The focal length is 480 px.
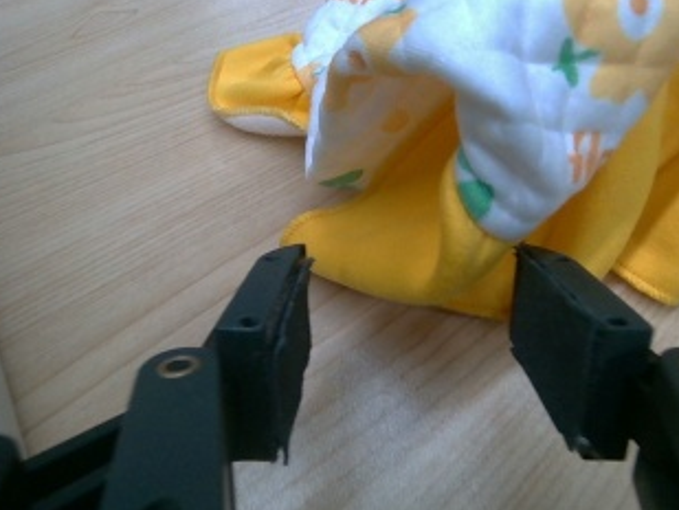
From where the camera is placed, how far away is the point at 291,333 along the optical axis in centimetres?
8.4

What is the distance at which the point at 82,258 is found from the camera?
15.7 centimetres

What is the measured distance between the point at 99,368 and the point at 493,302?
0.359 feet

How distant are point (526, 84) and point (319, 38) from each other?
4.61 inches

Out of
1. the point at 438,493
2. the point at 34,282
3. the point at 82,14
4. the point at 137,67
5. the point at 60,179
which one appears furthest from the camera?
the point at 82,14

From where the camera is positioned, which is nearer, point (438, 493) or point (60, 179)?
point (438, 493)

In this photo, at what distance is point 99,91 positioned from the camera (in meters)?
0.201

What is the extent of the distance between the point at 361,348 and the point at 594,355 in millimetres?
72

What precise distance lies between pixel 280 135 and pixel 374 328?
8.4 centimetres

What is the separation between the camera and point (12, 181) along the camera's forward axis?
0.178 m

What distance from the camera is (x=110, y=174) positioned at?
17.5 cm

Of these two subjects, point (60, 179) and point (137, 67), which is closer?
point (60, 179)

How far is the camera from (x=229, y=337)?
73mm

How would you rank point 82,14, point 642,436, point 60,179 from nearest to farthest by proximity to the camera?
point 642,436 → point 60,179 → point 82,14

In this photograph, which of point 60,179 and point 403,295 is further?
point 60,179

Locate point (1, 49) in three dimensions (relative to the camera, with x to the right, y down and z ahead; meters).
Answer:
(-0.154, -0.094, 0.223)

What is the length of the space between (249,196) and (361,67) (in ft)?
0.320

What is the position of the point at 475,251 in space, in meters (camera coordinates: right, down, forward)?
(0.026, -0.001, 0.088)

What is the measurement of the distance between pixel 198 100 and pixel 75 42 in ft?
0.256

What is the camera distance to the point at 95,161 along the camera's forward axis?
0.588ft

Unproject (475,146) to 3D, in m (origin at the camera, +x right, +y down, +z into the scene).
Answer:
(0.021, -0.016, 0.071)

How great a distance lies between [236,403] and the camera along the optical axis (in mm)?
75

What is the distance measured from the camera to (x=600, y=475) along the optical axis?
0.108 m
